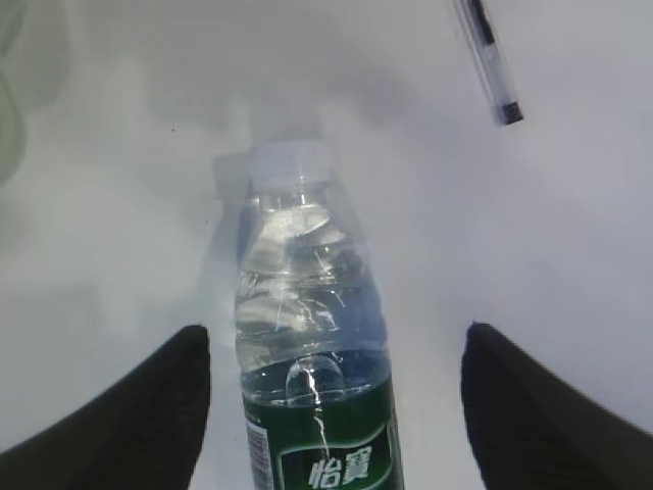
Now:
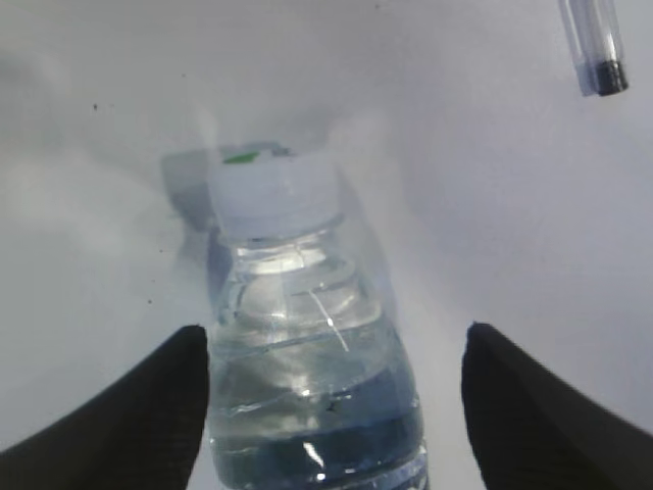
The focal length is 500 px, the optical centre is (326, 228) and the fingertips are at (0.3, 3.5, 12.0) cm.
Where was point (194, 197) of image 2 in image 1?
[232, 185]
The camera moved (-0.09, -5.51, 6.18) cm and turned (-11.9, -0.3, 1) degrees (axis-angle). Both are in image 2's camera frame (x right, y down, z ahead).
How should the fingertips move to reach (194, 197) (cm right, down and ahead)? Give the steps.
Same point in image 1: (232, 185)
Lens distortion: small
Without the rotation = (232, 185) rotated by (11.9, 0.3, -1) degrees = (229, 79)
Disparity in y = 79 - 197 = -118 px
Pixels from centre = 79 - 228 = -149 px
Depth = (focal length × move down - pixels from centre × move ahead) / disparity = (500 × (-5.51) - (-149) × 6.18) / (-118) = (-2755 - (-920.82)) / (-118) = -1834.18 / (-118) = 15.5 cm
Right of the camera = (x - centre x) × depth / focal length = (194 - 326) × 15.5 / 500 = -4.1 cm
Down from the camera = (y - centre y) × depth / focal length = (197 - 228) × 15.5 / 500 = -1.0 cm
Offset = (right, down, depth) - fingertips = (-4.1, -1.0, 15.5) - (0.3, 3.5, 12.0) = (-4.4, -4.5, 3.5) cm
Between the fingers? no
